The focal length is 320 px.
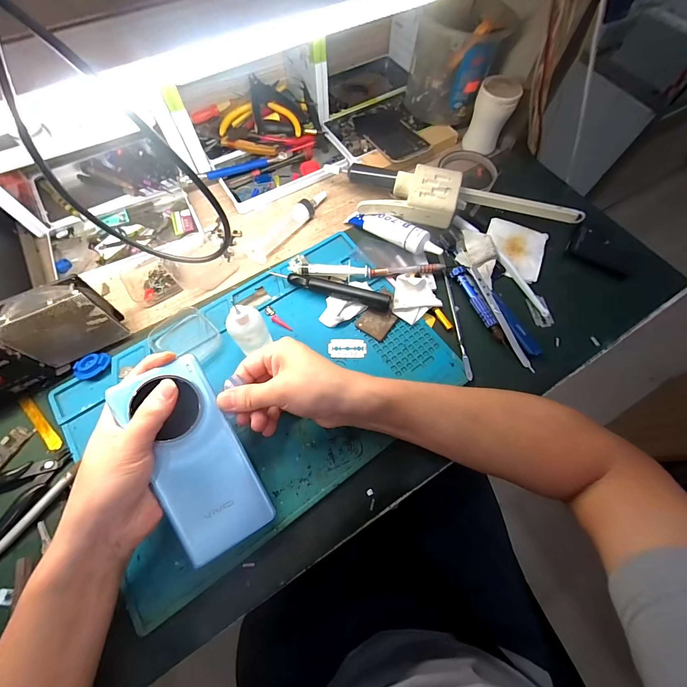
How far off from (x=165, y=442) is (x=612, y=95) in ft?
3.372

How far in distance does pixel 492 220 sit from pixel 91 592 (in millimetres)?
549

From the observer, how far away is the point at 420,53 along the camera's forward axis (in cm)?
44.2

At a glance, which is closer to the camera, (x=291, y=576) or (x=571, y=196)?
(x=291, y=576)

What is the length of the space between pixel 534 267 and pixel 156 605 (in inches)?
20.74

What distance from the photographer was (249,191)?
0.456 metres

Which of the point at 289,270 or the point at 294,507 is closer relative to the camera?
the point at 294,507

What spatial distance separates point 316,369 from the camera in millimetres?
271

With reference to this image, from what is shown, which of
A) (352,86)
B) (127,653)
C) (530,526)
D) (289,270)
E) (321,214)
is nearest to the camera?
(127,653)

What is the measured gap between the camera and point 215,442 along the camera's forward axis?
28.5 cm

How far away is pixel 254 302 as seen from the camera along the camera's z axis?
0.386 metres

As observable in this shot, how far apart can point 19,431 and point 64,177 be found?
13.98 inches

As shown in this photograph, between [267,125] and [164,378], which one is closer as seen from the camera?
[164,378]

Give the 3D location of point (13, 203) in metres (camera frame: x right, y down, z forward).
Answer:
(-0.387, -0.165, 0.377)

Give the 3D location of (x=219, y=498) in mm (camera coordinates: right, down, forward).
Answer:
(-108, 135, 280)

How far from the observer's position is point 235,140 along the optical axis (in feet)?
1.502

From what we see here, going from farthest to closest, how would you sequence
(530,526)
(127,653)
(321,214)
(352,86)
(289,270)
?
(530,526), (352,86), (321,214), (289,270), (127,653)

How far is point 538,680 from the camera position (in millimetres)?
383

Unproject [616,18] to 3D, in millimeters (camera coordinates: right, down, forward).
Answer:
(657, -781, 774)

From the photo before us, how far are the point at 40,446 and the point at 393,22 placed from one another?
0.774m

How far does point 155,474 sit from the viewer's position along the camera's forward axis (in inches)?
10.33

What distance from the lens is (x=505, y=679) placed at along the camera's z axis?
0.332 meters

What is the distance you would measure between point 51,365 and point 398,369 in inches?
14.25
